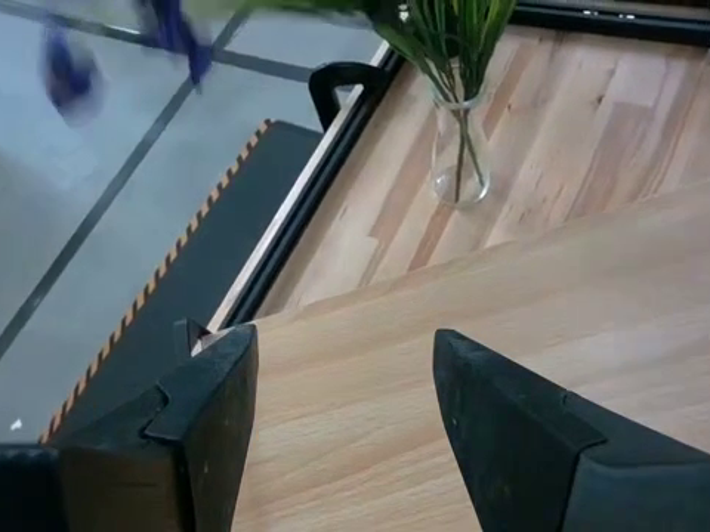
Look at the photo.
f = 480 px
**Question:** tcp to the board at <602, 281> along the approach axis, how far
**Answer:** About 176 mm

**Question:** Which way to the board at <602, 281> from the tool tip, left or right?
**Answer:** Right

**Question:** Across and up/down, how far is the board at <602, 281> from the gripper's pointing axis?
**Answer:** Right by 170 mm, then down by 51 mm

